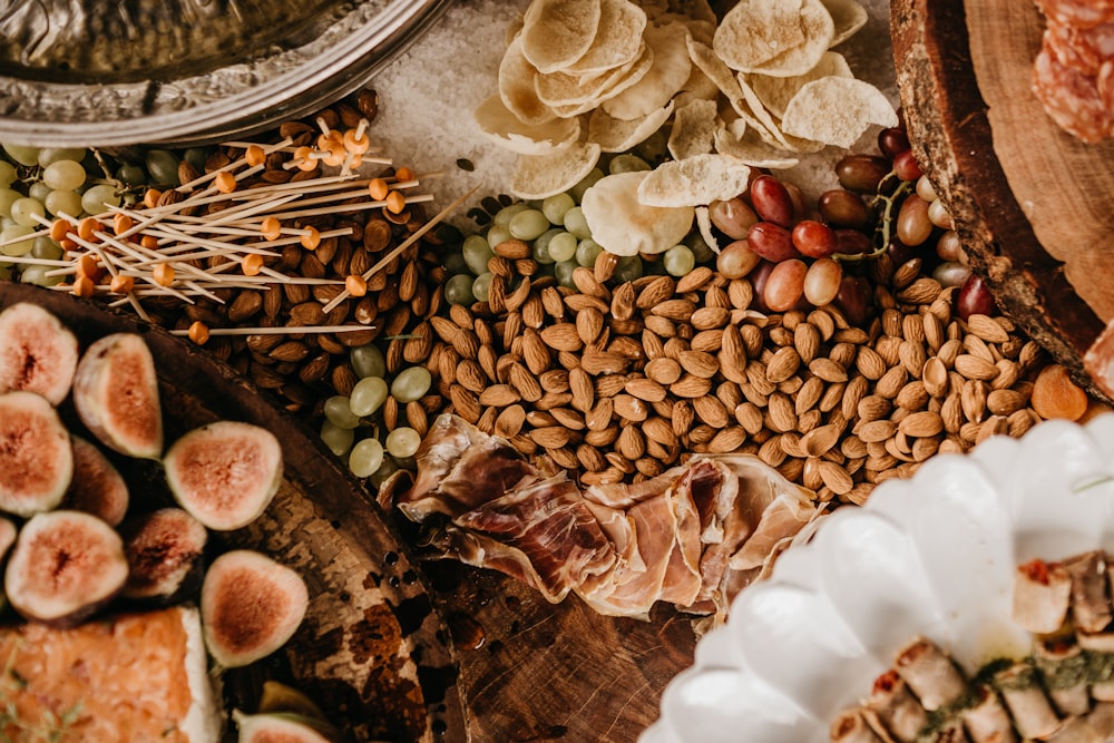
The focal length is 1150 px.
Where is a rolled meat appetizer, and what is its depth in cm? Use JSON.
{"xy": [929, 674], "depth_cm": 45.1}
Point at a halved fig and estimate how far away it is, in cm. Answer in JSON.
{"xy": [120, 396], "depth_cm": 50.0}
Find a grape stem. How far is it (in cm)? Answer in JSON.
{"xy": [885, 216], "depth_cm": 60.5}
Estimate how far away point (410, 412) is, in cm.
62.5
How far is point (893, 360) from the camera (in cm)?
59.7
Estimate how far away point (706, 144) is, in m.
0.618
